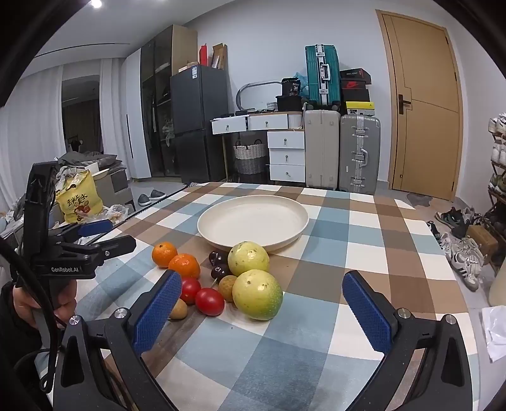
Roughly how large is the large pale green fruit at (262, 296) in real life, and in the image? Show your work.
Real size ≈ 4.9 cm
Endpoints: (235, 280), (280, 307)
Size in the image = √((280 - 235)² + (307 - 280)²) = 52 px
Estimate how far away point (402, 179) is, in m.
1.77
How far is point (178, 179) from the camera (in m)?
2.60
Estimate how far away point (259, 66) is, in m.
1.80
